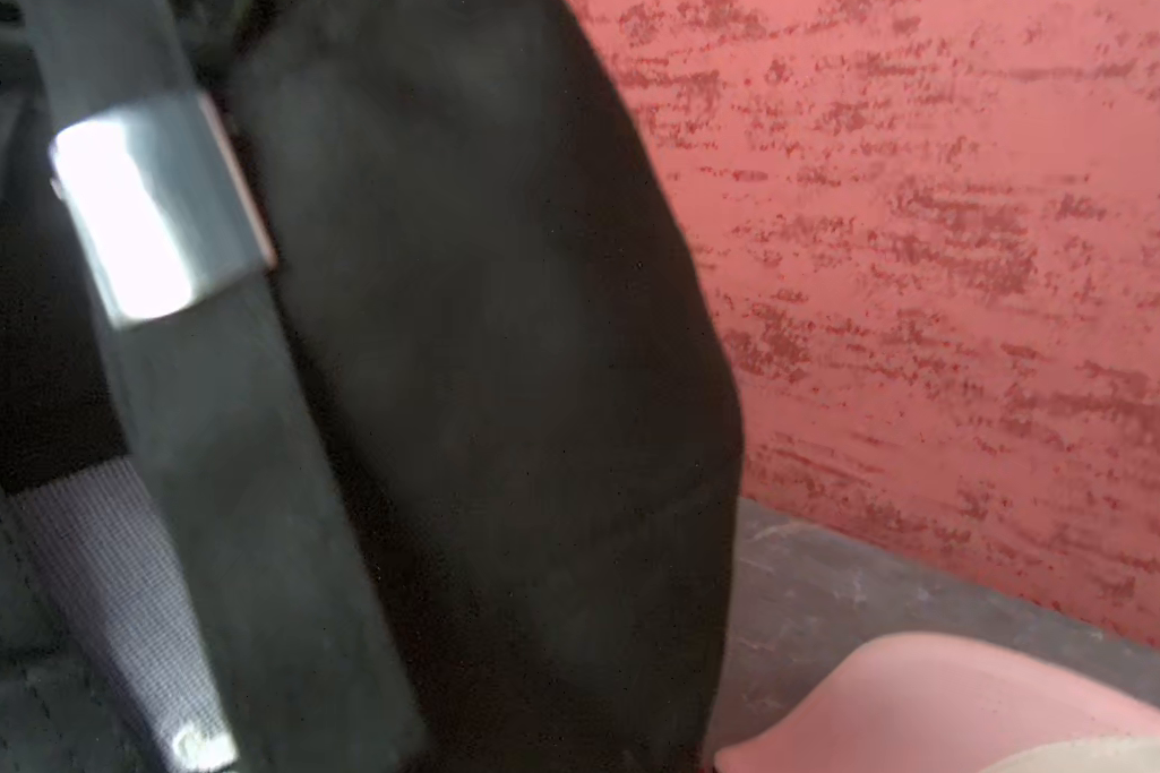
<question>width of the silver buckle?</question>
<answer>Maybe 1.7 cm.</answer>
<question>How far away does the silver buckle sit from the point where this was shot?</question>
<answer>Roughly 8.1 cm.</answer>
